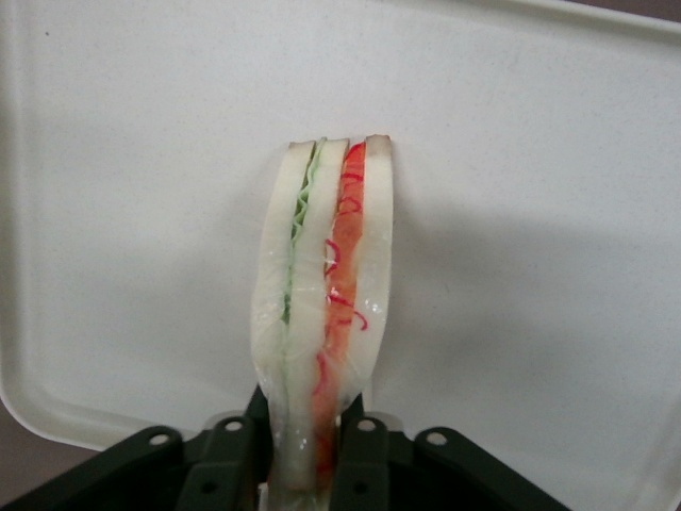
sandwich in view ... YES
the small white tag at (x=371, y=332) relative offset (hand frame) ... No small white tag in this image
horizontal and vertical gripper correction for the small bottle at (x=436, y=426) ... Small bottle not visible
